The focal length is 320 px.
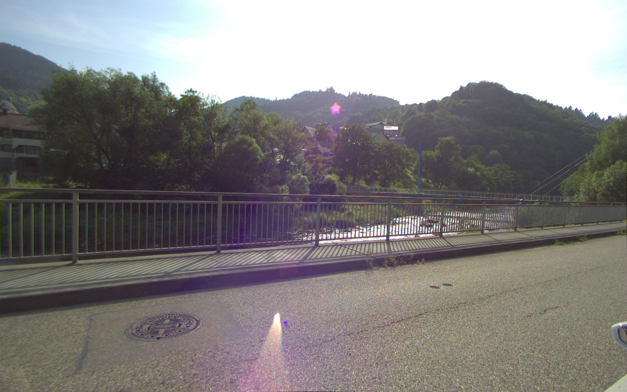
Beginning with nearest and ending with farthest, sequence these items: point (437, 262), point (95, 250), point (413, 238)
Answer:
point (95, 250) → point (437, 262) → point (413, 238)

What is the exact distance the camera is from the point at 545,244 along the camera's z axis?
1055 centimetres

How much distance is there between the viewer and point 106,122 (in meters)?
33.8

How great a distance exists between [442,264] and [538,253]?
3.55 meters

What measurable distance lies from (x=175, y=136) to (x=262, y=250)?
109ft

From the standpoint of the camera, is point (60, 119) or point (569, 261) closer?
point (569, 261)

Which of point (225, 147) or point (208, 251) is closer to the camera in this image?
point (208, 251)

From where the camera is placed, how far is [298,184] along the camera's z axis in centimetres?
4541

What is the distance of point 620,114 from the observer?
5309 cm

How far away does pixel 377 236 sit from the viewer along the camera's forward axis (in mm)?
9198

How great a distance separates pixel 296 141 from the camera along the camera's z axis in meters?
50.0

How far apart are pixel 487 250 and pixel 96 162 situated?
39536mm

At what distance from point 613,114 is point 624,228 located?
51380 millimetres

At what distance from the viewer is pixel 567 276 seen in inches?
248

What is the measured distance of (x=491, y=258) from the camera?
7975 millimetres

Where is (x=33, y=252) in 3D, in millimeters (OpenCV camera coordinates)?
(-4456, 819, 5075)

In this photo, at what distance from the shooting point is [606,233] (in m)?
14.3

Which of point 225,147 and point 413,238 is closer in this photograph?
point 413,238

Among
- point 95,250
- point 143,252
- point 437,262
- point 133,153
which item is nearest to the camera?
point 95,250

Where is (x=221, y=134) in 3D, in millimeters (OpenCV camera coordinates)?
(-12784, -8308, 43726)

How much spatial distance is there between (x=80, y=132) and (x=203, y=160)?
1588 cm

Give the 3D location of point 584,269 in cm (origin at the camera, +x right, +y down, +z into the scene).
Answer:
(592, 150, 709)

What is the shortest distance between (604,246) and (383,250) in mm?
8557
